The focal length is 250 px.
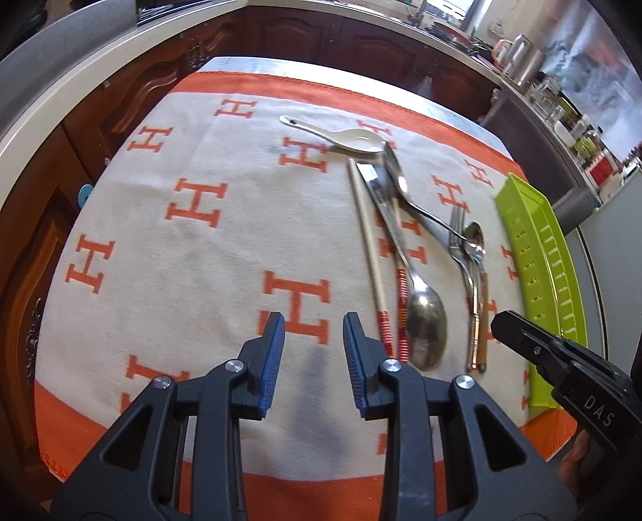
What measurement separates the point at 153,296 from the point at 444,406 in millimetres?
174

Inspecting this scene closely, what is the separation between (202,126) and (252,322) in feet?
0.698

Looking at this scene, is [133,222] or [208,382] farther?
[133,222]

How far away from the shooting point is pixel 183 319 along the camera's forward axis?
140 mm

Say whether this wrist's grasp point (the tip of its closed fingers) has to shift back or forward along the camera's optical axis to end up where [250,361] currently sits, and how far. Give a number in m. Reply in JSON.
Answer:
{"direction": "back", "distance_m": 0.048}

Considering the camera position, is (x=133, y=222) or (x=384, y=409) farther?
(x=133, y=222)

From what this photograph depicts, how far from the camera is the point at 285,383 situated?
13.5 cm

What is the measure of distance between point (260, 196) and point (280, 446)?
0.184 metres

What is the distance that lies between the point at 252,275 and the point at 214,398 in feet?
0.349

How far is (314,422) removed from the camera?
0.414 feet

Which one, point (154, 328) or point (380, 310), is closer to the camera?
point (154, 328)

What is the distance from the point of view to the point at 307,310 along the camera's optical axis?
16.0 cm

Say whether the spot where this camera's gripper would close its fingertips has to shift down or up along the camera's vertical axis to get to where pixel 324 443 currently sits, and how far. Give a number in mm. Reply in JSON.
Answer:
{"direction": "down", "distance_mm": 85}

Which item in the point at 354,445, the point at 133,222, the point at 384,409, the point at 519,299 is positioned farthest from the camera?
the point at 519,299

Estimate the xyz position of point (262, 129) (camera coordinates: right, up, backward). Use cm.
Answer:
(-5.6, 13.0, -23.6)

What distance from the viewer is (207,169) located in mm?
198

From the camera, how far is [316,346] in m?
0.150

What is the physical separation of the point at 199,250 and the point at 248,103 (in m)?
0.205

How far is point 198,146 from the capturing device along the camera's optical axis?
21.0 cm

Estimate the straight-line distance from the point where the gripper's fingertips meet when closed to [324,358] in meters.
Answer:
0.038

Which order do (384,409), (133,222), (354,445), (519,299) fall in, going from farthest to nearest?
1. (519,299)
2. (133,222)
3. (354,445)
4. (384,409)

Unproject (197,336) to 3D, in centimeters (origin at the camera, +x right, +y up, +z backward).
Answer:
(-7.4, -5.3, -13.7)

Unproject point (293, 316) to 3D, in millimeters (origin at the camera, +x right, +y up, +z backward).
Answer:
(-14, -42, -156)

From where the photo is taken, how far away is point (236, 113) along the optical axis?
0.802ft

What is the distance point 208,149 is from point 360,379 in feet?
0.751

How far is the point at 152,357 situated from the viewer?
0.123 metres

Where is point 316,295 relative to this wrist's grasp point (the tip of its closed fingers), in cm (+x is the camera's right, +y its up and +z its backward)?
(0.1, 0.5, -3.6)
